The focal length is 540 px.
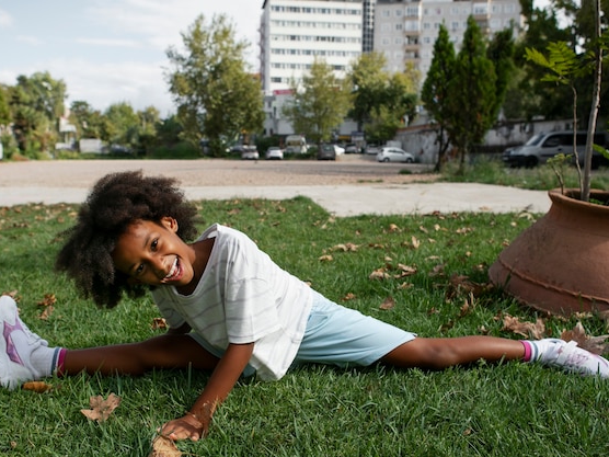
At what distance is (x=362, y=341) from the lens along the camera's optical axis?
224 centimetres

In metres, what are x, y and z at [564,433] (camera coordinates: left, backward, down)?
(-0.85, -1.80, 0.67)

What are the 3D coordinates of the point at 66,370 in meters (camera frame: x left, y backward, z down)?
(1.01, -2.28, 0.61)

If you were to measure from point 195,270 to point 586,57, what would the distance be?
2616 mm

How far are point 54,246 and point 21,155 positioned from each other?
134 ft

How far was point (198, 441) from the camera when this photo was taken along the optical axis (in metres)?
1.78

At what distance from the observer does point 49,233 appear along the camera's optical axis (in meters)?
6.09

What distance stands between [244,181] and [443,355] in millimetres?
14530

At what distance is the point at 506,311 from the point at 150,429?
199 centimetres

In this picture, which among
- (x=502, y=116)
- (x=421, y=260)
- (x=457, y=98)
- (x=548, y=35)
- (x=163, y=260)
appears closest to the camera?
(x=163, y=260)

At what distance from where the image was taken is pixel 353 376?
2.25 meters

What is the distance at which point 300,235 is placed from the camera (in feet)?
18.5

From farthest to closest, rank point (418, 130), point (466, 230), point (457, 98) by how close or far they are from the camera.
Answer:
point (418, 130), point (457, 98), point (466, 230)

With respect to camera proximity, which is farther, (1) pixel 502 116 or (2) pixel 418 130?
(1) pixel 502 116

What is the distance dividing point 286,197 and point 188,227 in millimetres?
7890

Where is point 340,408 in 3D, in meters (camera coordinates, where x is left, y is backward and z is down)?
(-0.13, -1.99, 0.66)

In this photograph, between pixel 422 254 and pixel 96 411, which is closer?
pixel 96 411

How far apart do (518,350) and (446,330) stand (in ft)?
1.52

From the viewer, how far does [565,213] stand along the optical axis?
305cm

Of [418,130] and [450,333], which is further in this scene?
[418,130]

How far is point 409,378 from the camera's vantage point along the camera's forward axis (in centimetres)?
220

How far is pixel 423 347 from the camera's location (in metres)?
2.27

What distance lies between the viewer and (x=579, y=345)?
251 cm
